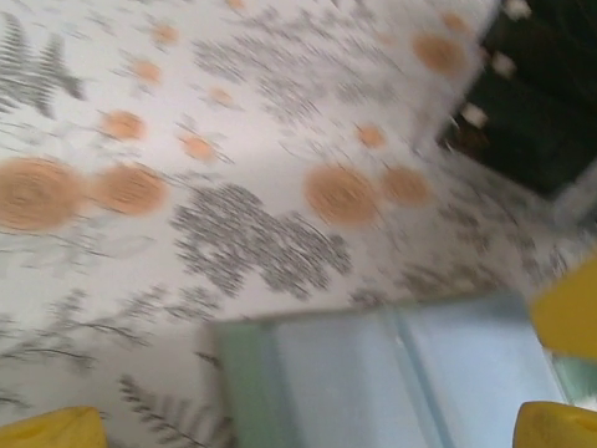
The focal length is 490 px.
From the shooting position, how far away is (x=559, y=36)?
0.268m

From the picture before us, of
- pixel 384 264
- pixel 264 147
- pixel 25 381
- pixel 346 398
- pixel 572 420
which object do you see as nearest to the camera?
pixel 572 420

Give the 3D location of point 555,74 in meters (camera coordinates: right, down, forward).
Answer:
(0.146, -0.085, 0.276)

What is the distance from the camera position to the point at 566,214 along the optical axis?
29.5 centimetres

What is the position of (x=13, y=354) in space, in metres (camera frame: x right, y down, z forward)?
(-0.103, 0.047, 0.173)

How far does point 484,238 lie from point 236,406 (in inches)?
6.63

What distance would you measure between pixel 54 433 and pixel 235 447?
0.114 metres

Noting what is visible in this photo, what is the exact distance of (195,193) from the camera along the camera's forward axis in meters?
0.234

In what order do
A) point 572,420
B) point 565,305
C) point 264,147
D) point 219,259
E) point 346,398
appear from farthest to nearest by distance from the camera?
point 264,147, point 219,259, point 346,398, point 565,305, point 572,420

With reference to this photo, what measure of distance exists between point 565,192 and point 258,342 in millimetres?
212

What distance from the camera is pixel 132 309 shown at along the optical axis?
194mm

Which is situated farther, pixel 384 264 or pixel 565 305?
pixel 384 264

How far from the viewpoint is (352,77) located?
31.9 cm

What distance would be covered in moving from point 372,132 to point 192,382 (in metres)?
0.182

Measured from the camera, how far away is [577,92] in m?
0.278

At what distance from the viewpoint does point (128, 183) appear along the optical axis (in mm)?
227

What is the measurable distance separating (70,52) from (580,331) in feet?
0.876

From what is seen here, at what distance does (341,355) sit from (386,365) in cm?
2.1

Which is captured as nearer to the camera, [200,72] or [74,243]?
[74,243]

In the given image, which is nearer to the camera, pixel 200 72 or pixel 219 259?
pixel 219 259

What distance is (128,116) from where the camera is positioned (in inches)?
9.81

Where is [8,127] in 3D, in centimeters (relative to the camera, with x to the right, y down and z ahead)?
(-13.4, -4.4, 22.5)

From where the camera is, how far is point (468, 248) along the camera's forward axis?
0.265 metres
